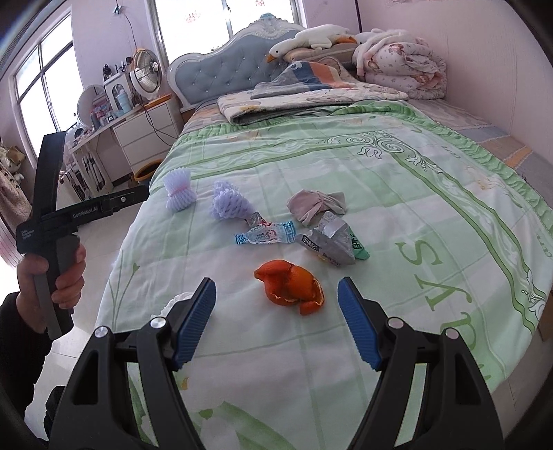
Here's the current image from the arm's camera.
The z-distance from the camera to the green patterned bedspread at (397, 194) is 31 cm.
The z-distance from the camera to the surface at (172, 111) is 147 cm.
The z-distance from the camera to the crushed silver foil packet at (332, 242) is 21 cm.
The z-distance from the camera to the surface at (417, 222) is 26 cm.
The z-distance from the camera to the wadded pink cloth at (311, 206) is 28 cm.
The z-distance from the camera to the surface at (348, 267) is 23 cm.
